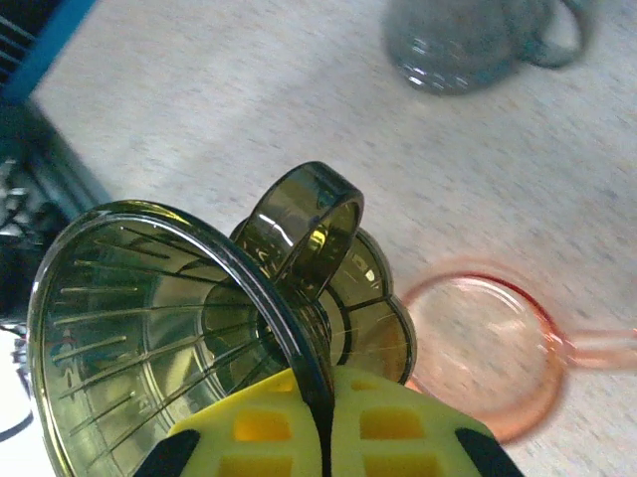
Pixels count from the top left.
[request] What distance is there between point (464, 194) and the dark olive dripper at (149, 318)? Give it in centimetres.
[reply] 21.0cm
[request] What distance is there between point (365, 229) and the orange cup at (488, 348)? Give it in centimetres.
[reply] 11.3cm
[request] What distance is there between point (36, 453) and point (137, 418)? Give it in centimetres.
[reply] 34.4cm
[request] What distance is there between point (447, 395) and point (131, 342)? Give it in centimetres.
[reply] 19.5cm
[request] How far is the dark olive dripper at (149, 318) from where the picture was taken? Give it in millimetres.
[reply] 137mm
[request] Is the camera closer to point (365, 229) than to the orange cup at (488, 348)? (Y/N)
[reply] N
